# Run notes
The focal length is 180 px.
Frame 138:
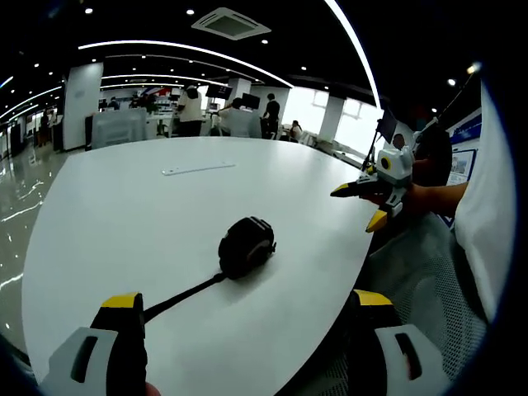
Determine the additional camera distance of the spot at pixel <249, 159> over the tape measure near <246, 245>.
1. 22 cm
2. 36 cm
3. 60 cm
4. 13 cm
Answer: 3. 60 cm
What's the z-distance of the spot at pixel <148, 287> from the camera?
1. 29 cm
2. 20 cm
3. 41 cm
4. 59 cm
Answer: 2. 20 cm
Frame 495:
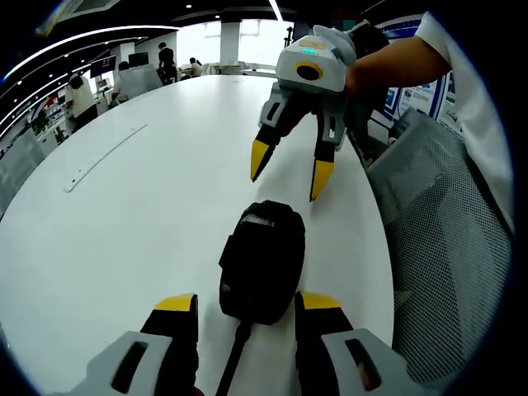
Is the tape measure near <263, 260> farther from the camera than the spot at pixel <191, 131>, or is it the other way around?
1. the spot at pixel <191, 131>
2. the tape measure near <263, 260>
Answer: 1. the spot at pixel <191, 131>
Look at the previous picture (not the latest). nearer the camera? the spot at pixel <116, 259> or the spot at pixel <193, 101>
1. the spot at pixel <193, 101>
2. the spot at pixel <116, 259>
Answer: 2. the spot at pixel <116, 259>
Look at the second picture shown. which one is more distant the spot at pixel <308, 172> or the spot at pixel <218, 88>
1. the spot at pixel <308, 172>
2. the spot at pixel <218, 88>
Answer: 2. the spot at pixel <218, 88>
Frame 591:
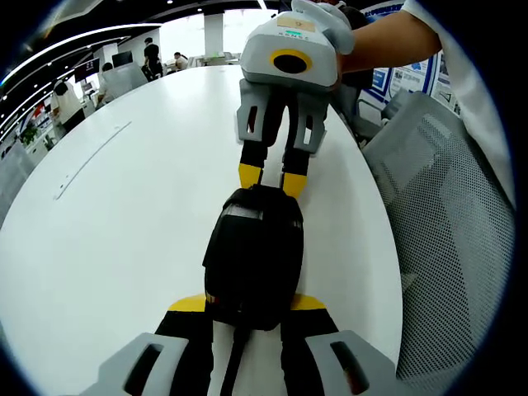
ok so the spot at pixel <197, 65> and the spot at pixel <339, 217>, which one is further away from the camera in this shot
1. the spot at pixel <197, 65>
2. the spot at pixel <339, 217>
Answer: 1. the spot at pixel <197, 65>
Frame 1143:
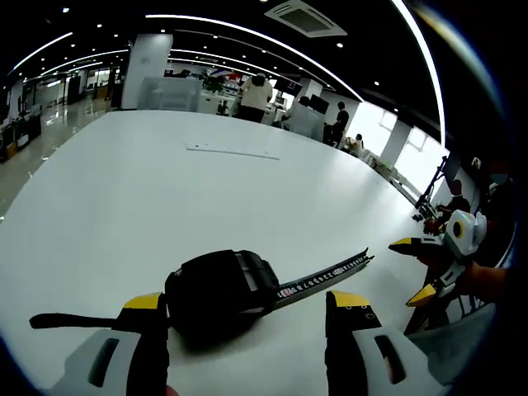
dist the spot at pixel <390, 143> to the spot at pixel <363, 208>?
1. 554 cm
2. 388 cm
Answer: 1. 554 cm
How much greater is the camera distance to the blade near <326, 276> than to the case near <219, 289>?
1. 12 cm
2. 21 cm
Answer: 1. 12 cm
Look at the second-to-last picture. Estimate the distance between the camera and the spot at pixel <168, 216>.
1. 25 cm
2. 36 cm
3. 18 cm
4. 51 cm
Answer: 3. 18 cm
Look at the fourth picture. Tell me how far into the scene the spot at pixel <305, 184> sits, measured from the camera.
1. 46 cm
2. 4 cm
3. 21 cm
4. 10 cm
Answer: 1. 46 cm
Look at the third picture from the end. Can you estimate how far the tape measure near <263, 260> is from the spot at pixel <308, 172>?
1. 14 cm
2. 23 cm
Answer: 2. 23 cm
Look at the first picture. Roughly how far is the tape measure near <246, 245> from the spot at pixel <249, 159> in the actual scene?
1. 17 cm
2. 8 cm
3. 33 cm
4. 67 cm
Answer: 4. 67 cm
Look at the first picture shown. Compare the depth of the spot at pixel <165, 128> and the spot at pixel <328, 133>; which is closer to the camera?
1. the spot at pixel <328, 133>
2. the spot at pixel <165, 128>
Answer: 2. the spot at pixel <165, 128>
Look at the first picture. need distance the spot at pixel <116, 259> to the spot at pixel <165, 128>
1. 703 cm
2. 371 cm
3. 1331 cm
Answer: 2. 371 cm
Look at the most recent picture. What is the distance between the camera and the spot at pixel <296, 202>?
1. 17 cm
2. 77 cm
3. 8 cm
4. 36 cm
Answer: 4. 36 cm
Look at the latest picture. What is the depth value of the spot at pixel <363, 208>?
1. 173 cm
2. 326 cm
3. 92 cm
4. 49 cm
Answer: 4. 49 cm
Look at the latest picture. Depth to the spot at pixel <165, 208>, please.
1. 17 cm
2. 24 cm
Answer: 2. 24 cm
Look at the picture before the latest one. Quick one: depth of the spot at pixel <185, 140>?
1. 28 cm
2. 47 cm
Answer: 1. 28 cm
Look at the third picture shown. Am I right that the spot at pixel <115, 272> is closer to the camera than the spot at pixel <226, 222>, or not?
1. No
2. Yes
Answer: 1. No
